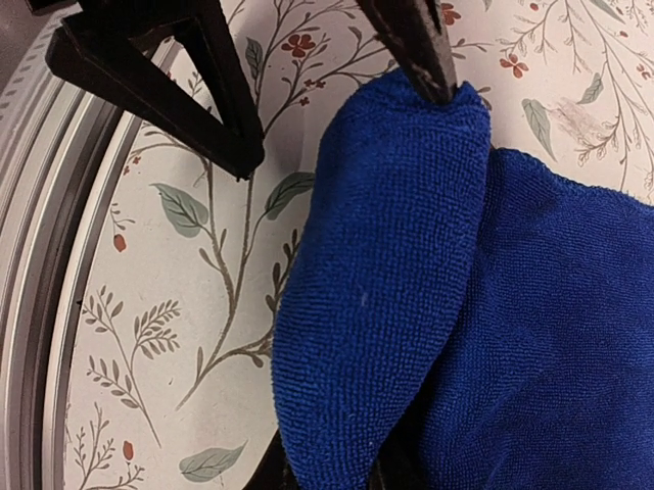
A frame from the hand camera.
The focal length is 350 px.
Pixel [560, 36] lies at roughly 14cm from the camera.
Of pixel [318, 408] and pixel [235, 142], the lower depth value goes to pixel [318, 408].
The camera sees pixel [160, 111] at a depth of 9cm.
From the viewpoint of this photo, pixel [329, 377] is 6cm away.
Measured in 3D, the distance from pixel [560, 36] to pixel [64, 309] is 29cm.
Comparing pixel [64, 309] with pixel [517, 302], the nearer to the camera is pixel [517, 302].
